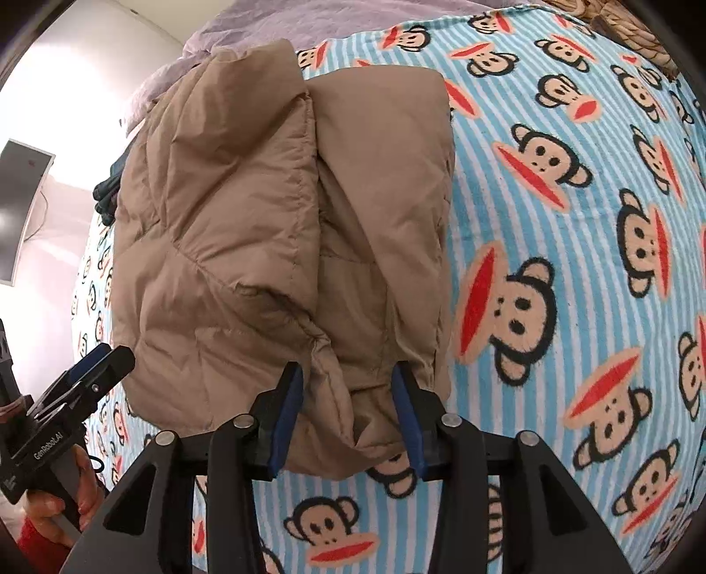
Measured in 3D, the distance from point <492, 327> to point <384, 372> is 7 cm.
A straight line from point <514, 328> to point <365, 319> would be 9 cm long.
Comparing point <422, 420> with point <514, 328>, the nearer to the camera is point <422, 420>.
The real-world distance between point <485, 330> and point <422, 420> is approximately 9 cm.
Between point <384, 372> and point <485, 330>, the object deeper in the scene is point <485, 330>.
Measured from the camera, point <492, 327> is 14 cm away.
